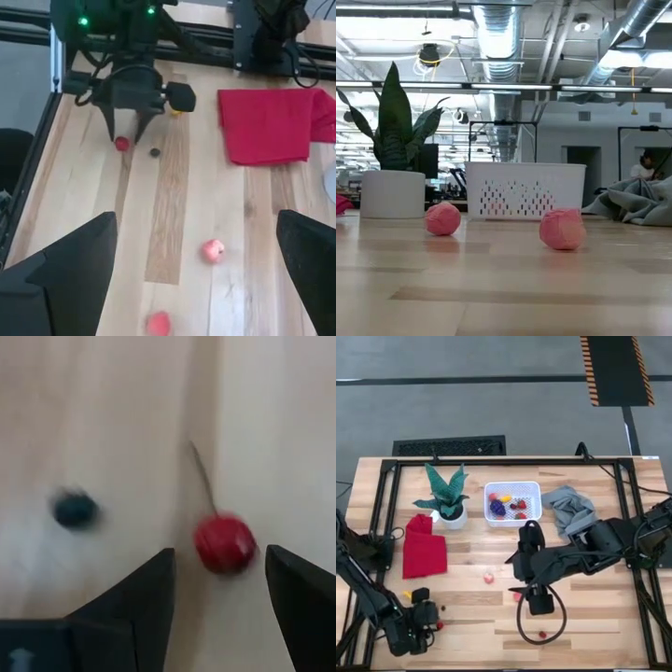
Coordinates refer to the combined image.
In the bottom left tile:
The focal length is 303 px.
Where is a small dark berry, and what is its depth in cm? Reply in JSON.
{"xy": [73, 509], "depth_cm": 10.4}
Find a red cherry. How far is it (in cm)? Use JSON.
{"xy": [223, 541], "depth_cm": 10.6}
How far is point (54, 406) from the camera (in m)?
0.120
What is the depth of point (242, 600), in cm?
11.6
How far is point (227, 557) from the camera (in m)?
0.107
